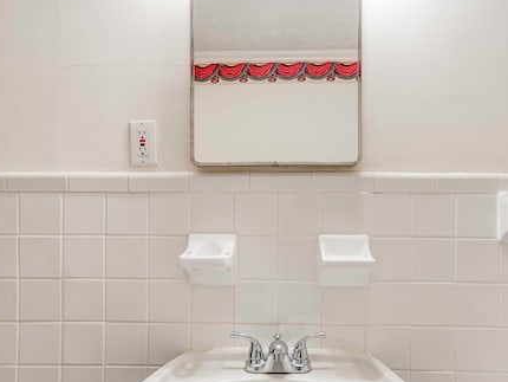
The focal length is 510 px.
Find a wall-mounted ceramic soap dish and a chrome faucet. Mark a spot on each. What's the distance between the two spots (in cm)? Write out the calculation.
Wall-mounted ceramic soap dish: at (210, 259), depth ≈ 119.4 cm
Chrome faucet: at (278, 355), depth ≈ 121.4 cm
Difference in the image plane ≈ 27.6 cm
Depth difference = 121.4 − 119.4 = 2.0 cm
Straight-line distance = √(difference in the image plane² + depth difference²) = √(27.6² + 2.0²) = 27.7 cm
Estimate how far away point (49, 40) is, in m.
1.337
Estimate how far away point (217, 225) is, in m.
1.315
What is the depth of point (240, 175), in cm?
131.5
